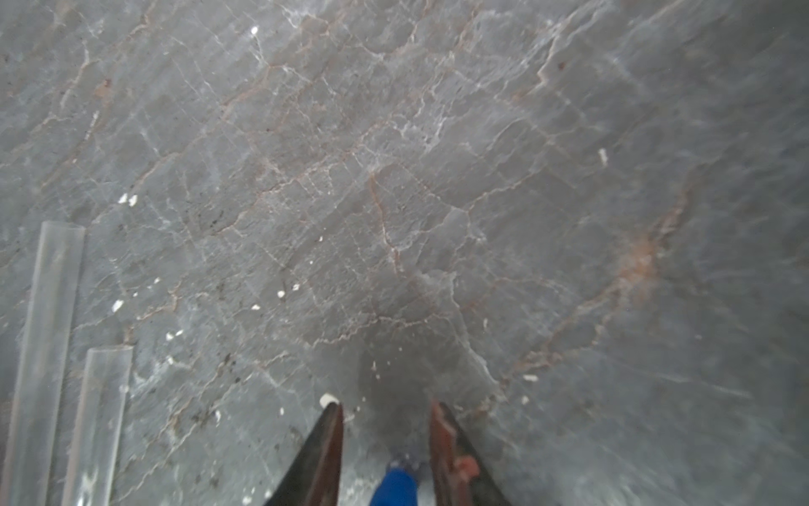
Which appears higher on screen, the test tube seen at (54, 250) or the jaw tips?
the test tube seen at (54, 250)
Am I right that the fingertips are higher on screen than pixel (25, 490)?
yes
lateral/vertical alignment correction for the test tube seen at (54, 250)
187 mm left, 19 mm up
